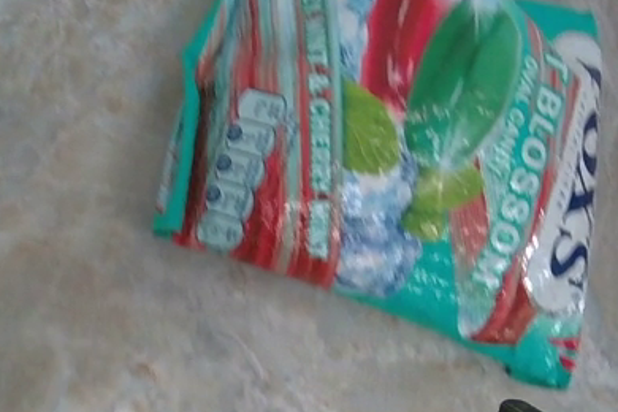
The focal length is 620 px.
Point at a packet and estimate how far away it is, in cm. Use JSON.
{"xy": [384, 141], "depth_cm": 16.6}
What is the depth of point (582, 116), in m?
0.190
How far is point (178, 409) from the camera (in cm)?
15.8
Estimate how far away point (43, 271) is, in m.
0.154
